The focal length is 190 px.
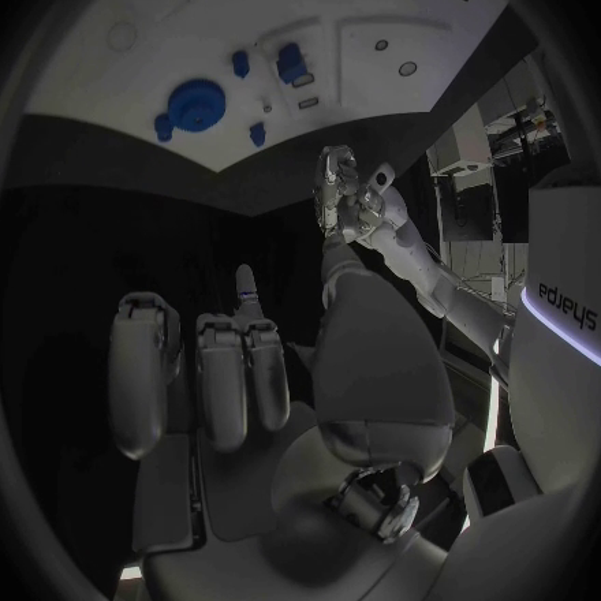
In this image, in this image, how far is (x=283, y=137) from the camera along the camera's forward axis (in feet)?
0.81

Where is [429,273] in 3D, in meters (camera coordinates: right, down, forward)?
(0.340, -0.054, 0.413)

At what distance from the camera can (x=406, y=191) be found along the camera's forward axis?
3.794 ft

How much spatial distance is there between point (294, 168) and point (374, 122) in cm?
19.8

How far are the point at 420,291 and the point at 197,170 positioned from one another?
573 mm

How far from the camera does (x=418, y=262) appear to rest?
38.4 centimetres

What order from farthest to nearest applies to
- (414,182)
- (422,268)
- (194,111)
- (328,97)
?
(414,182), (422,268), (328,97), (194,111)

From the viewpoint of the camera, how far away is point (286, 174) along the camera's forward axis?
0.40 m

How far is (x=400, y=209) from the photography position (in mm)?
323

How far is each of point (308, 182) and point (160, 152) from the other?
0.39 meters

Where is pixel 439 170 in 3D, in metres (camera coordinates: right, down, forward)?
(1.103, -0.812, 1.066)

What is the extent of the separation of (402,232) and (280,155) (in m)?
0.28

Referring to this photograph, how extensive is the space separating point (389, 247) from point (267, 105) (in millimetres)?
318

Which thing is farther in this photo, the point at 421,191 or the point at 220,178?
the point at 421,191

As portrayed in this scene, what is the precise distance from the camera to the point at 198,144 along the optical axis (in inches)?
7.65

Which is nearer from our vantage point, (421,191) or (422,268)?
(422,268)

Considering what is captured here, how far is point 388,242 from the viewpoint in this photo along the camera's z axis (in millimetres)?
356

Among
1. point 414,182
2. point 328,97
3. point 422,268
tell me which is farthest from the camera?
point 414,182

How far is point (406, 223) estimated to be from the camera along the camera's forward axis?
35.0cm

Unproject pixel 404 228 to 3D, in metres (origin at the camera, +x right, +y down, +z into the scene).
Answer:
(0.229, -0.124, 0.353)

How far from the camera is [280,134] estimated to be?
0.783ft

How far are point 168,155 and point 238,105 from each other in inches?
4.79

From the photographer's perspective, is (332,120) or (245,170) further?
(245,170)
